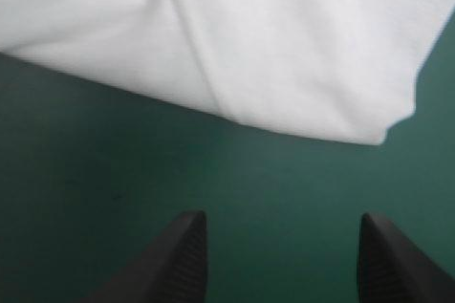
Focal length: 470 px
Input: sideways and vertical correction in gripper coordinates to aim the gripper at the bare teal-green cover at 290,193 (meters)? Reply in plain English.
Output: To line the gripper up with the bare teal-green cover at 290,193 in its own frame, it should move 0.004 m to the right and 0.038 m down.
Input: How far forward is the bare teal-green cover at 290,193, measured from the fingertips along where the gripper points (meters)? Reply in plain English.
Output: Projected onto the approach axis, the distance from the fingertips to the bare teal-green cover at 290,193 comes to 0.095 m.
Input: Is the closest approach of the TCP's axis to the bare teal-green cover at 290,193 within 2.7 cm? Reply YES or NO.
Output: NO
